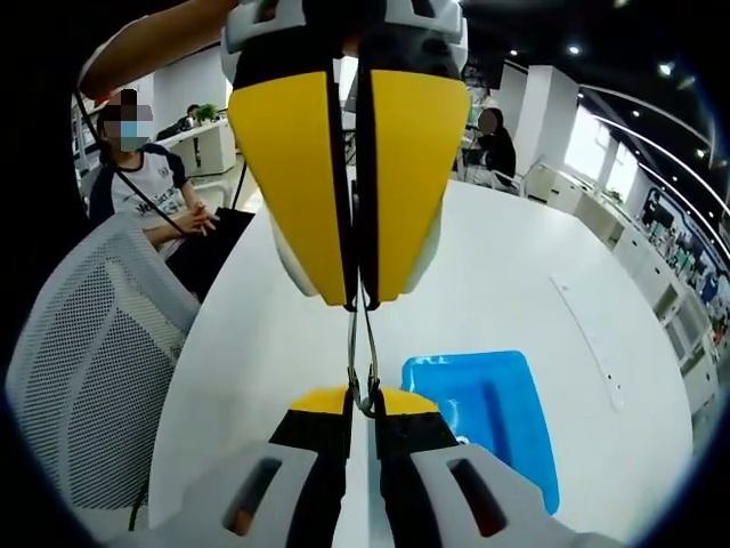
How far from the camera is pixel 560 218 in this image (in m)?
0.674

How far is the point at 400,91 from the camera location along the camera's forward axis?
3.5 cm

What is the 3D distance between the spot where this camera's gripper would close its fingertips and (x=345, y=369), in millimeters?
103

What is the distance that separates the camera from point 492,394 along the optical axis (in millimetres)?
205

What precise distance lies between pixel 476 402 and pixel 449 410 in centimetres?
3.1

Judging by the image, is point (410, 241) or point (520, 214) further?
point (520, 214)

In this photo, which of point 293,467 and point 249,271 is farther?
point 249,271

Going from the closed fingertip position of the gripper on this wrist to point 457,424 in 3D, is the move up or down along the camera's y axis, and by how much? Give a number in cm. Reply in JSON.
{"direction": "down", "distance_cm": 7.3}

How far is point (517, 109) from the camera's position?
2.883 meters

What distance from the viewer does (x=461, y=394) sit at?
20.7 cm

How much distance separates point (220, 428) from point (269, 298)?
0.163 metres

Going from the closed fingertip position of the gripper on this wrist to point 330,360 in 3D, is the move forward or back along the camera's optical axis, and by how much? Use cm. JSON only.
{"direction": "forward", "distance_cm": 10.2}

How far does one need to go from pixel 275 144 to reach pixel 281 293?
266mm

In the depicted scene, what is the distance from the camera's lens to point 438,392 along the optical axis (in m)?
0.208

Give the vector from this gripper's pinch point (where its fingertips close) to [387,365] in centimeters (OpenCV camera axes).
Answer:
(1.6, 2.4, 10.4)

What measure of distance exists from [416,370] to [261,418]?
0.142 m

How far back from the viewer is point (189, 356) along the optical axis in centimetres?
19.9

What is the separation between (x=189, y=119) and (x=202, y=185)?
9.661 feet

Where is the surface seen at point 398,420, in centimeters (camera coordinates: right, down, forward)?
(1.1, 5.1, 7.6)

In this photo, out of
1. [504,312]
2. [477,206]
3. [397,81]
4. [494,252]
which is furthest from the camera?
[477,206]

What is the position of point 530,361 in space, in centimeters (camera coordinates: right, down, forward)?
(20.6, 10.3, 24.1)

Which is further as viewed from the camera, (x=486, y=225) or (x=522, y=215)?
(x=522, y=215)

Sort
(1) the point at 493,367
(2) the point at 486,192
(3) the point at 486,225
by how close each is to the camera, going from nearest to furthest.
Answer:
1. (1) the point at 493,367
2. (3) the point at 486,225
3. (2) the point at 486,192

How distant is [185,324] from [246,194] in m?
2.410

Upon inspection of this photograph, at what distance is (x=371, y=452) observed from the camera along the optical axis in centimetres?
16.4

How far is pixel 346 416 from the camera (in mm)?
79

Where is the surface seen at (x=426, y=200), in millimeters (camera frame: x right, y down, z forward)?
(11, -14, 42)
